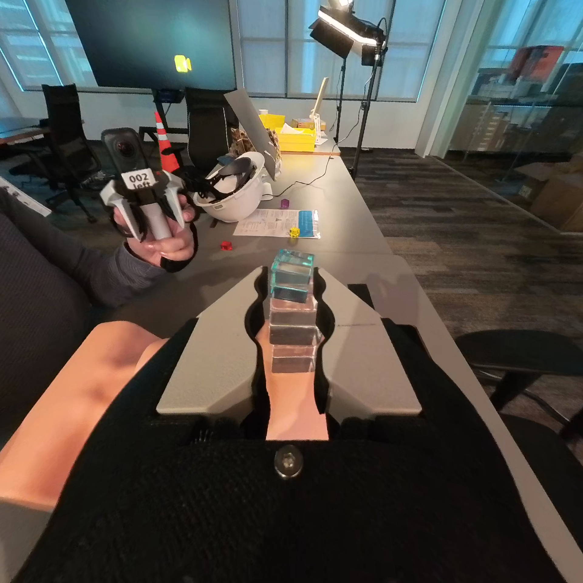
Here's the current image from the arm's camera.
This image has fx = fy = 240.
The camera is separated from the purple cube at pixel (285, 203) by 98.0 cm.
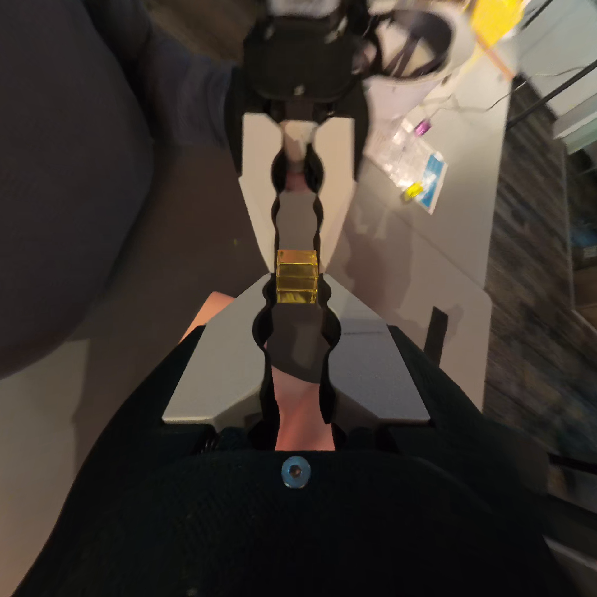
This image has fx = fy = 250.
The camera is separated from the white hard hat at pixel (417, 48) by 56.0 cm.
